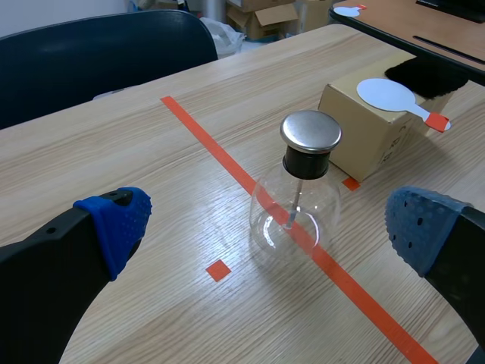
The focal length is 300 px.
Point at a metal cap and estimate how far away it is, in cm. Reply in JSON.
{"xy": [311, 132], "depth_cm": 23.2}
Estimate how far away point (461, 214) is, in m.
0.075
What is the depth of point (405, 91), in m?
0.360
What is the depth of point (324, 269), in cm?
31.9
